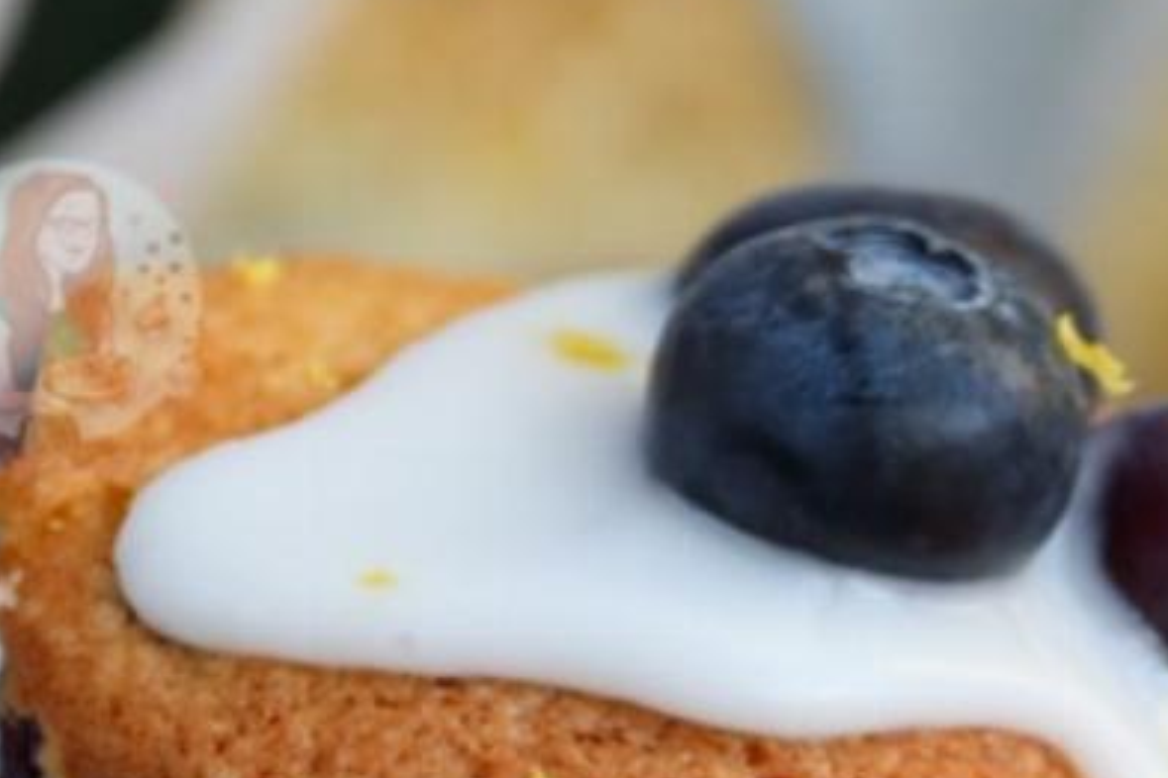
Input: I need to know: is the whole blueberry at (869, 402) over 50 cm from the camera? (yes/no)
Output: No
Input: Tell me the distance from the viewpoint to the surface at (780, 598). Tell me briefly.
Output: Depth: 23.5 cm.
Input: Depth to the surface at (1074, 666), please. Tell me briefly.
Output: Somewhere near 24.0 cm.
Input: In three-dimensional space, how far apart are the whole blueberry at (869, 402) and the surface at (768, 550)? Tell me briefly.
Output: About 0.9 cm apart.
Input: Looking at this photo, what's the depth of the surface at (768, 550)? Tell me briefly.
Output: 23.6 cm or so.
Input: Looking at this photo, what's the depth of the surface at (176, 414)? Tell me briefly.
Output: That's 24.8 cm.
